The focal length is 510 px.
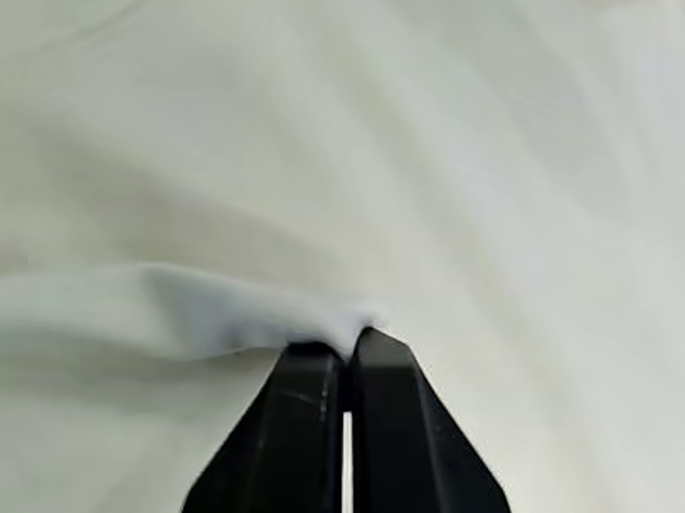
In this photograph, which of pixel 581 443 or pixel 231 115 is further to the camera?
pixel 581 443

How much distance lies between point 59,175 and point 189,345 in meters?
0.04

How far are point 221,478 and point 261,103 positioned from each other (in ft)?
0.27

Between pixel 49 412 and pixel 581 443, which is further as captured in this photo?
pixel 581 443

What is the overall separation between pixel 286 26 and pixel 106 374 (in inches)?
3.41

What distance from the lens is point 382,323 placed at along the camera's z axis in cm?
11.8

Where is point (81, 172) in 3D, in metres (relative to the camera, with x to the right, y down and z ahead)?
(-0.048, -0.015, 0.098)

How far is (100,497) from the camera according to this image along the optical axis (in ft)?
0.29

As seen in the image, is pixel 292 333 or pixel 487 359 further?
pixel 487 359

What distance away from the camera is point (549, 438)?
5.70 inches

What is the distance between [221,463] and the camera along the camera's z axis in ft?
0.20

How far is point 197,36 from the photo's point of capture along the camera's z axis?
114mm

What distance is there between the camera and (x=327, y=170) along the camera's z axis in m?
0.12

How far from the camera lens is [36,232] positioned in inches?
3.71

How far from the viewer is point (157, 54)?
110mm

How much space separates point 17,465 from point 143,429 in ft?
0.07

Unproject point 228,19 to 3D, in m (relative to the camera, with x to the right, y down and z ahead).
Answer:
(-0.025, -0.051, 0.118)

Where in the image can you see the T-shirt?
[488,179]
